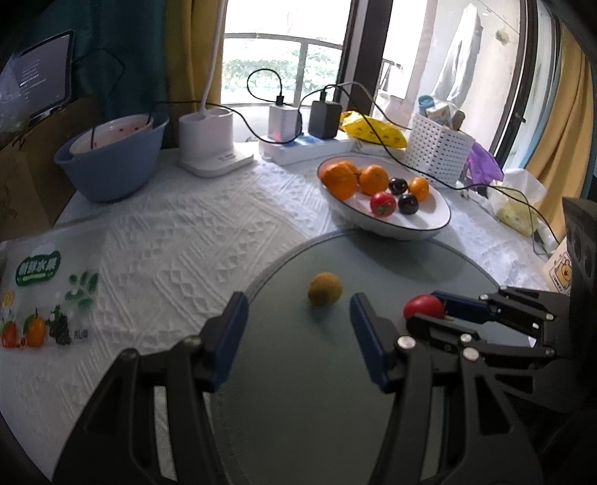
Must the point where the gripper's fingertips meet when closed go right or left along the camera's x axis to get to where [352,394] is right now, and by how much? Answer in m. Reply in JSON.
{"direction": "right", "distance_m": 0.035}

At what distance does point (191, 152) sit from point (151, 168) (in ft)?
0.217

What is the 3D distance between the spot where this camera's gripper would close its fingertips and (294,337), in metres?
0.033

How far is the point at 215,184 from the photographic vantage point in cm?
27.0

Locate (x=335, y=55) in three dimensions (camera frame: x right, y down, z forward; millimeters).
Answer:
(337, -1638, 1502)

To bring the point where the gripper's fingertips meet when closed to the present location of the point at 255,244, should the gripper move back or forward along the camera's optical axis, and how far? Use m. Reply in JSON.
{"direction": "forward", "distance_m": 0.076}

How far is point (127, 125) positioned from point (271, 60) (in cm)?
175.7

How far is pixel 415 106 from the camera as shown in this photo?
1719mm

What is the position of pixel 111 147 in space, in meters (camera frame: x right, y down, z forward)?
(-0.185, -0.093, 0.157)

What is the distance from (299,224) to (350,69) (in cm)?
39.0

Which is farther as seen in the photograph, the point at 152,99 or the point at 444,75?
the point at 444,75

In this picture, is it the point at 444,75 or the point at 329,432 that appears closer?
the point at 329,432

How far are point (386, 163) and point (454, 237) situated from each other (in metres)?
0.152

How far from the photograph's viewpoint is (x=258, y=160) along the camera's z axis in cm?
33.5

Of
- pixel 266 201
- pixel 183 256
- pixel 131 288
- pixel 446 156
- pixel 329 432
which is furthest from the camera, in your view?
pixel 446 156

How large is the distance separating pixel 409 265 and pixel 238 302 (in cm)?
17.1

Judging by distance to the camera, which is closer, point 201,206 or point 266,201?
point 201,206

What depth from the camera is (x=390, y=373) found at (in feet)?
0.212

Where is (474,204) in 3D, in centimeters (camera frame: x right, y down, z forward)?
(34.0, -7.2, 33.9)

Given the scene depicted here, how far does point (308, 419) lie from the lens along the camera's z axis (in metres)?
0.104

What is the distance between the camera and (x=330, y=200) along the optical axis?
0.230 m

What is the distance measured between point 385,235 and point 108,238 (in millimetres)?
285

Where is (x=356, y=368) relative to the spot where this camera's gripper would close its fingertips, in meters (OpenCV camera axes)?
(0.040, 0.049, 0.001)

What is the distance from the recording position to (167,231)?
20.0cm

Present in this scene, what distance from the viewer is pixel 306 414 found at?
107mm

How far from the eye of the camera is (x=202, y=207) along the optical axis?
0.234 m

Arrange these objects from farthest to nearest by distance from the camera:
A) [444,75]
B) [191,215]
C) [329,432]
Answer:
1. [444,75]
2. [191,215]
3. [329,432]
